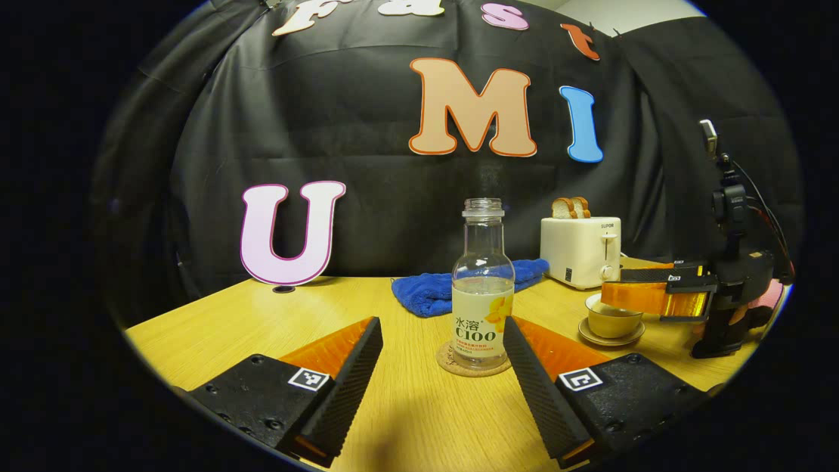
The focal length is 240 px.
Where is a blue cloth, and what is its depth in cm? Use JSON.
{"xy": [423, 291], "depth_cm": 38.0}
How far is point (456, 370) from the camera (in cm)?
20.4
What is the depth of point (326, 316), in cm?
33.2
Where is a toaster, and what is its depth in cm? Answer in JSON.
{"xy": [577, 240], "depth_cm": 41.7}
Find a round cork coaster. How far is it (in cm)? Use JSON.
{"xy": [443, 355], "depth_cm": 23.4}
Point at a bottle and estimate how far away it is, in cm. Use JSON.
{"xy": [484, 274], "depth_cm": 19.8}
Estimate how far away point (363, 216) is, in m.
0.57
